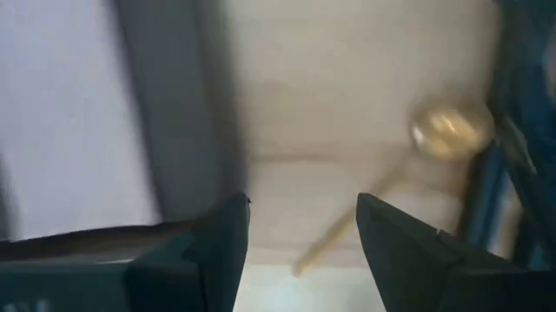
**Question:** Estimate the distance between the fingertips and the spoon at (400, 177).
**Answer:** 6.2 inches

